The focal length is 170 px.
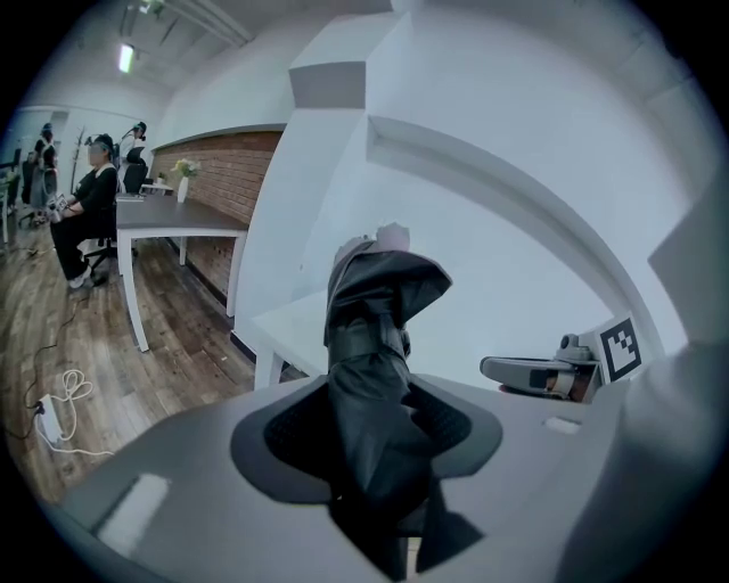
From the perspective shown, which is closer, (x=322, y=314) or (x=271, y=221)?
(x=322, y=314)

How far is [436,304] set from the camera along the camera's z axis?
75.5cm

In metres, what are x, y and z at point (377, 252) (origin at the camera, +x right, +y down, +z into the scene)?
(0.009, -0.026, 0.111)

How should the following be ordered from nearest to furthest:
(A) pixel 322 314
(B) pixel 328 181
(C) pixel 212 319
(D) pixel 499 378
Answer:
(D) pixel 499 378 → (A) pixel 322 314 → (B) pixel 328 181 → (C) pixel 212 319

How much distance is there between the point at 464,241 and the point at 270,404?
0.813 m

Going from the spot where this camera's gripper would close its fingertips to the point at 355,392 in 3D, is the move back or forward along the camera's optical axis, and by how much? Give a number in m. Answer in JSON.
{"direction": "back", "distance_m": 0.026}

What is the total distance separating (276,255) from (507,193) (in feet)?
3.580

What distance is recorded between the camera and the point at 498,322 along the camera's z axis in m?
0.678

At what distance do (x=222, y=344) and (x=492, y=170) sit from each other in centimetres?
177.9

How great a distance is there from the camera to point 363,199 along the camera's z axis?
2.515 feet

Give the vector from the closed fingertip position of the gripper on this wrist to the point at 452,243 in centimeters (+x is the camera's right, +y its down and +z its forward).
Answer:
(37.7, -26.2, 57.5)

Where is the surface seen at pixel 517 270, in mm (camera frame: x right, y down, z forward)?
(682, -92, 611)

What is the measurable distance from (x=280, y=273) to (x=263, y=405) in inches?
31.02

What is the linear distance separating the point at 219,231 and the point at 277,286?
1.799ft

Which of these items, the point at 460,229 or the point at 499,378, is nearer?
the point at 499,378

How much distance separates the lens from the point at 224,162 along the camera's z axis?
3.388ft

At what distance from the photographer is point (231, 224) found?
93.9 centimetres

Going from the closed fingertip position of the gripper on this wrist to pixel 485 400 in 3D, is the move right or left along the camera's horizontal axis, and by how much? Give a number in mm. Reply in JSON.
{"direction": "right", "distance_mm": 51}

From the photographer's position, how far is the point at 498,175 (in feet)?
1.755

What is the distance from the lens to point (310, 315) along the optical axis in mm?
409

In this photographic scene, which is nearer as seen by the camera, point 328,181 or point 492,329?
point 328,181

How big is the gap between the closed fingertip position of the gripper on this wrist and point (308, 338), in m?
0.258

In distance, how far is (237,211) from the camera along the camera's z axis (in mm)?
1061

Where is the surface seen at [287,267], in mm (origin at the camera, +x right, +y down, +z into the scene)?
(-348, -109, 739)

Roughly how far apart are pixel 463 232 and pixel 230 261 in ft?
5.142

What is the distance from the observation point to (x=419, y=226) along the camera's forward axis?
715 mm

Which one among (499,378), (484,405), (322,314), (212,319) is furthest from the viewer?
(212,319)
